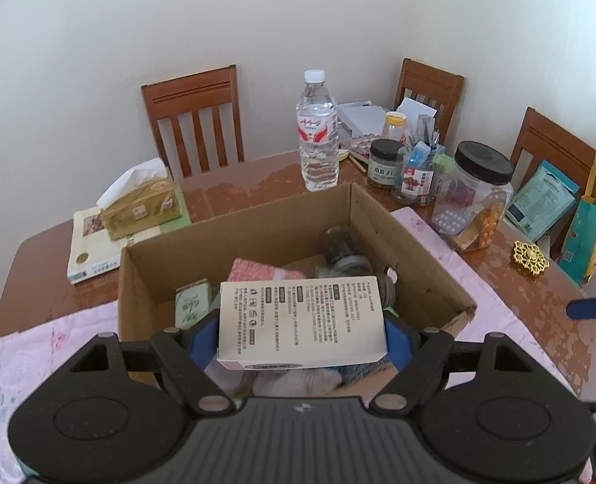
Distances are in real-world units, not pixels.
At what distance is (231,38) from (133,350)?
125.5cm

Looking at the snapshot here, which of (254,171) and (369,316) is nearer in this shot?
(369,316)

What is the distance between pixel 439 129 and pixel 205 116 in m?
1.01

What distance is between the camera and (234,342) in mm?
125

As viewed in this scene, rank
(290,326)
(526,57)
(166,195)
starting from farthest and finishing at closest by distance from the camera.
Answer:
(526,57) → (166,195) → (290,326)

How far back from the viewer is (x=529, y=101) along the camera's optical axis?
2.507 ft

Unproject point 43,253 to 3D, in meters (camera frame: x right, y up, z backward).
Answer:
(-0.515, -0.022, -0.446)

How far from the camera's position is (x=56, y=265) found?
42.1cm

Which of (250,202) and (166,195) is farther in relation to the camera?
(250,202)

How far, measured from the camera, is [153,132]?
3.434ft

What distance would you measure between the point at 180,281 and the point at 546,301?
0.53 metres

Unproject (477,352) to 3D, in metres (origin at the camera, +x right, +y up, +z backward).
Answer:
(0.058, -0.036, -0.080)

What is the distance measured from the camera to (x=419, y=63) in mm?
1157

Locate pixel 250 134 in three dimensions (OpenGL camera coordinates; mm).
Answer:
(-212, 482, -1283)

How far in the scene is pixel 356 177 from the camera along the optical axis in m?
0.59

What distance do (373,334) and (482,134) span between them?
1.26 meters

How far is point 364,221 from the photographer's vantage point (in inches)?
14.47

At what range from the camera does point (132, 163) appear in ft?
3.68

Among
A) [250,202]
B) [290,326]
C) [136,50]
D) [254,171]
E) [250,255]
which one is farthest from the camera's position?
[136,50]

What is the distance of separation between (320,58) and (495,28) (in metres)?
0.79

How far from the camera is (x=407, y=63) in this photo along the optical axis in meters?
1.22

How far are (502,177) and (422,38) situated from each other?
1.23 metres

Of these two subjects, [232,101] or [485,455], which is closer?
[485,455]
